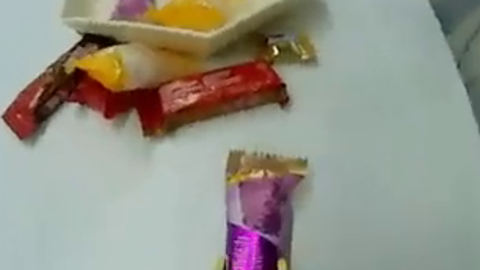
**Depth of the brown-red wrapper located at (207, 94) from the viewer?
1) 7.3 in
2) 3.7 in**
1)

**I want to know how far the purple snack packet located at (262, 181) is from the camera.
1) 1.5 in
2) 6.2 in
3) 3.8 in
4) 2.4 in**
2)

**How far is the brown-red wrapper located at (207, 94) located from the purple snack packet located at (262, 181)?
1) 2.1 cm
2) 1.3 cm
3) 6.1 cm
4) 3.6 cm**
3)

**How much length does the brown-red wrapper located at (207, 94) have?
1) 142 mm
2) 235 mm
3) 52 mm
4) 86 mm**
4)

